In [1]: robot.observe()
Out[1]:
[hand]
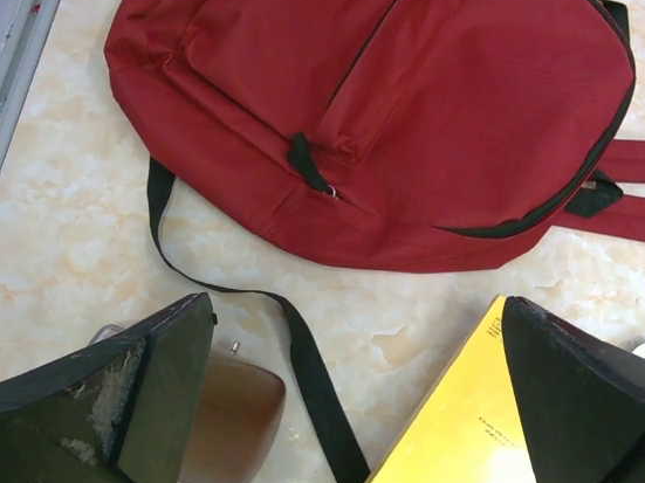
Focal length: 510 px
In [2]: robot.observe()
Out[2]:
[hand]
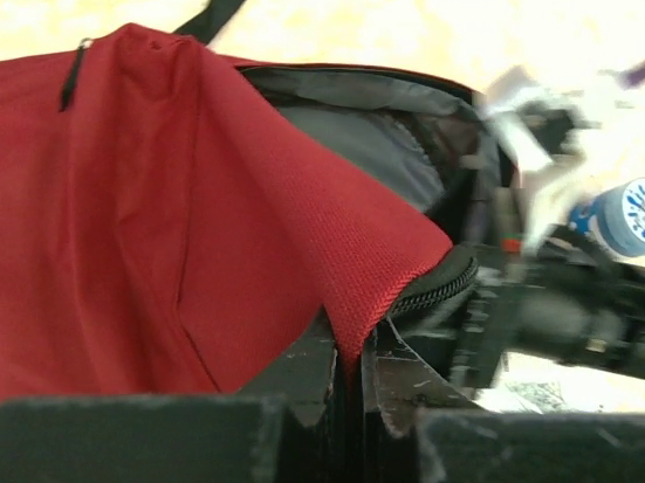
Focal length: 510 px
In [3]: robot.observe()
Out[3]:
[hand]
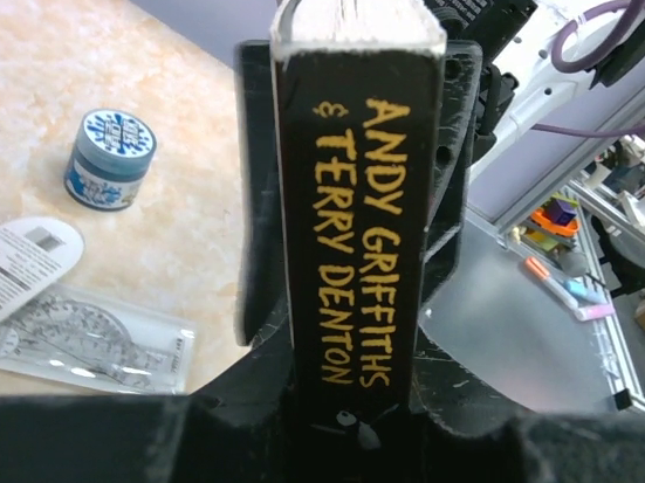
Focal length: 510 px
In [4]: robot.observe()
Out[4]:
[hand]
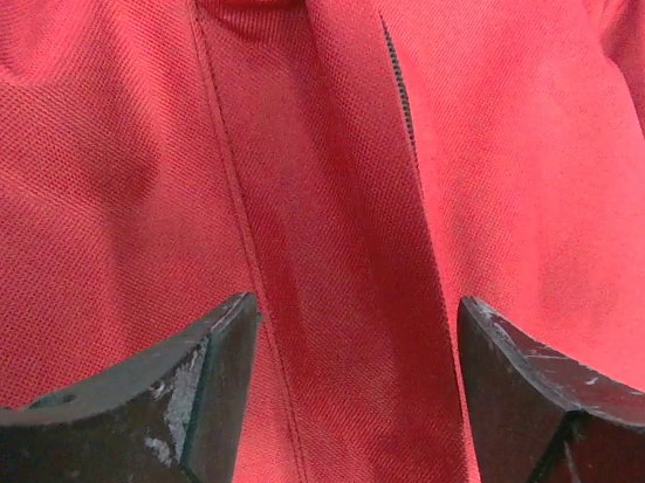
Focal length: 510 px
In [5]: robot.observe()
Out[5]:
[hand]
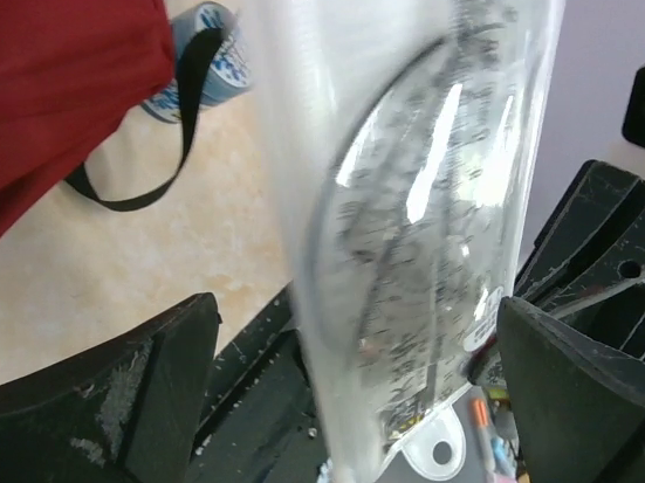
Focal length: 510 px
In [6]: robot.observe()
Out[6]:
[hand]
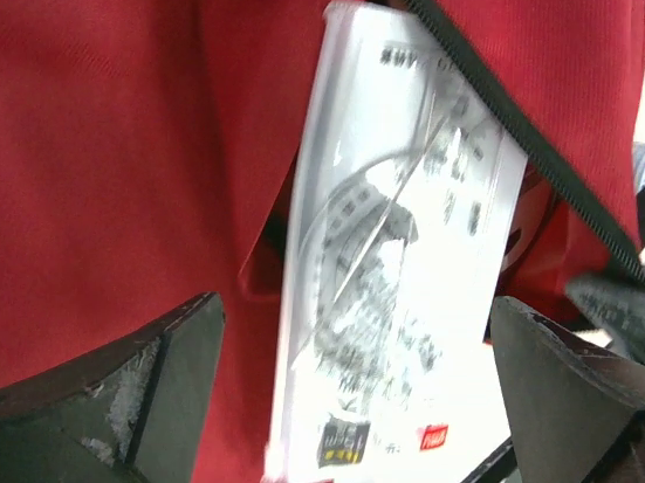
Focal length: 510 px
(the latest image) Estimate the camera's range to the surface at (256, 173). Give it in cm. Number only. 15.9
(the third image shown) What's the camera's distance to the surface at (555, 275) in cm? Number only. 88.0
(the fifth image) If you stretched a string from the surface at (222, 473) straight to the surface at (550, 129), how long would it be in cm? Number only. 58.1
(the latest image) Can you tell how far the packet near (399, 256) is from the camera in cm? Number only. 17.1
